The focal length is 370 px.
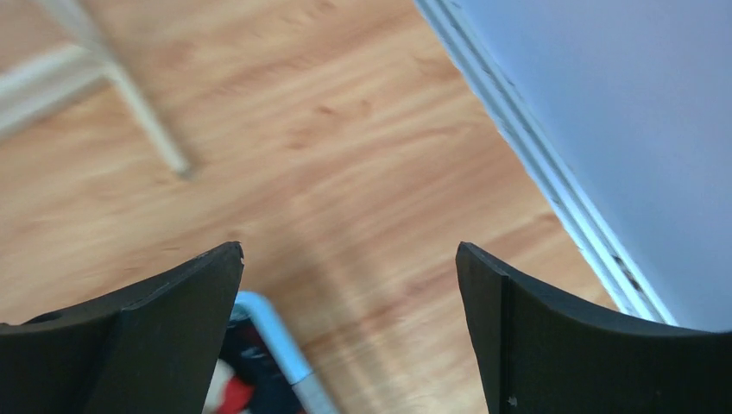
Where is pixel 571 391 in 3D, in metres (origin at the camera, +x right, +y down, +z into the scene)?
(0.039, 0.035, 0.068)

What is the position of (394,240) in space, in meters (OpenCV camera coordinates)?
(0.028, 0.030, 0.321)

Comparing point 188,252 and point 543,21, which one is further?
point 543,21

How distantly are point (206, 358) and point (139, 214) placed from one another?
0.248 meters

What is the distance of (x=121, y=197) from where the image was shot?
320 mm

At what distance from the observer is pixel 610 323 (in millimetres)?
71

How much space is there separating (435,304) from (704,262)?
23.4cm

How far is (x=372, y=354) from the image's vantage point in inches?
11.58

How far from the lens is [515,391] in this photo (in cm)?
9.3

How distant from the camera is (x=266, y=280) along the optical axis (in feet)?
1.006

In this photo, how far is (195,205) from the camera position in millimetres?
321

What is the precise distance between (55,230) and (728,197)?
533 mm

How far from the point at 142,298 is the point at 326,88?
0.996 ft

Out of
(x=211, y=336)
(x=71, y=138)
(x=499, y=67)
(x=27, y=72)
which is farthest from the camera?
(x=499, y=67)

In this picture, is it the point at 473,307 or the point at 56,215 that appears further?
the point at 56,215

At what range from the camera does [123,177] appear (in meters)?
0.325

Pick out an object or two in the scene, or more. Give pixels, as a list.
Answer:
- wall rail (552, 190)

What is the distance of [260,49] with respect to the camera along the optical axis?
1.208ft
